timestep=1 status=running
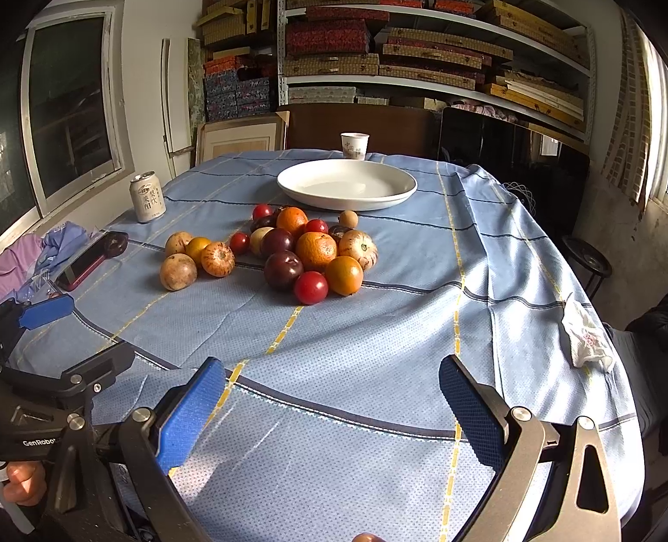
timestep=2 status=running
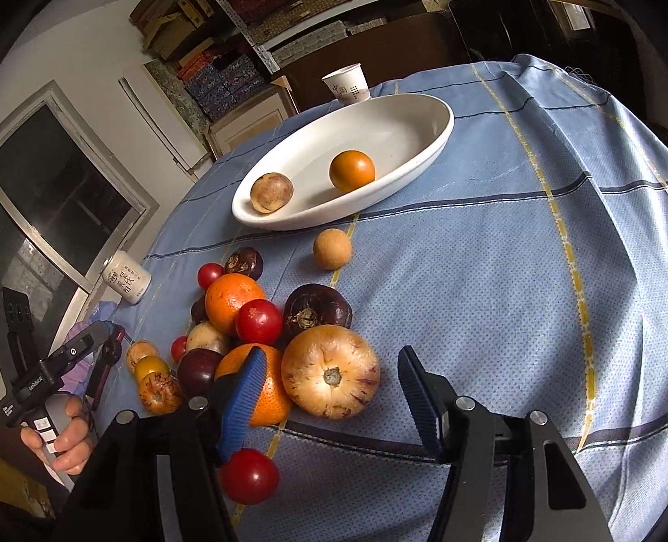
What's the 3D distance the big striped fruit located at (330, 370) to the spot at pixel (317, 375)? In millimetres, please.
6

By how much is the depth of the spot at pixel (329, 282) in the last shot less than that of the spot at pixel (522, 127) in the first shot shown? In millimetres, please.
803

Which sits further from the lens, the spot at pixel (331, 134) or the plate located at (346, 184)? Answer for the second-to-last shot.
spot at pixel (331, 134)

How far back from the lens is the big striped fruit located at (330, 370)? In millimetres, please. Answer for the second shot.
112

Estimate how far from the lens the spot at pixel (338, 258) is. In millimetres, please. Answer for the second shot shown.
178

